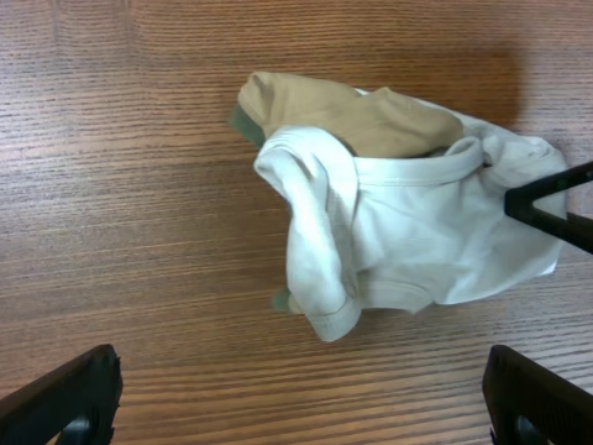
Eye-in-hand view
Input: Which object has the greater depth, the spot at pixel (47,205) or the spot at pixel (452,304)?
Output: the spot at pixel (452,304)
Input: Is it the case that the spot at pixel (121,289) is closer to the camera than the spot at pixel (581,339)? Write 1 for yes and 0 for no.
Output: 1
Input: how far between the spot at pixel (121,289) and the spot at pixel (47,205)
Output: approx. 6 cm
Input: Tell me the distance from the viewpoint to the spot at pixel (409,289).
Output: approx. 23 cm
